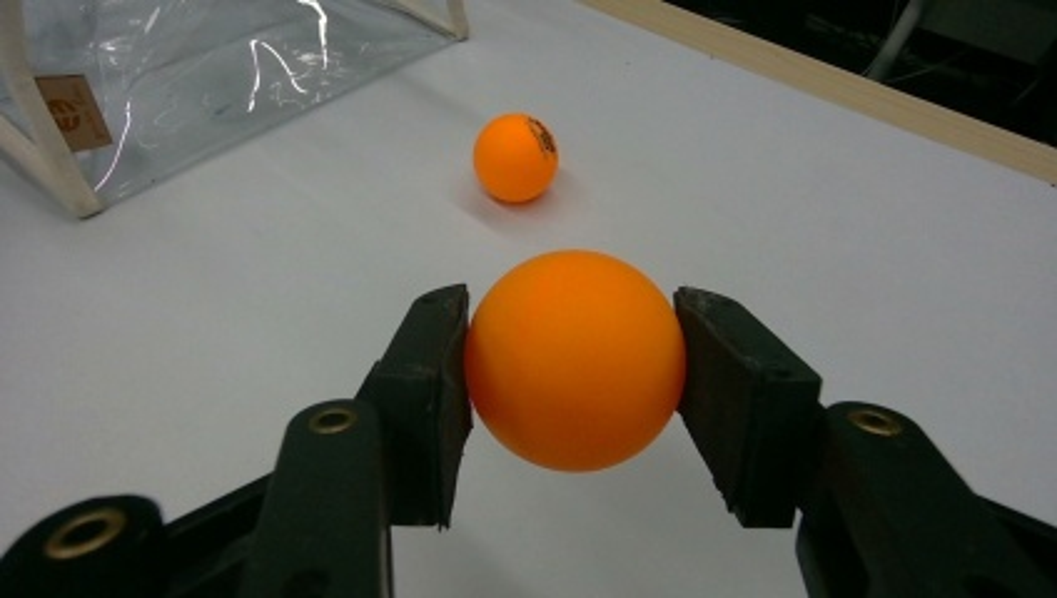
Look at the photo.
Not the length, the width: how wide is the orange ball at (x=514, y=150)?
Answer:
~3.7 centimetres
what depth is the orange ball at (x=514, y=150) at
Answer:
~23.6 centimetres
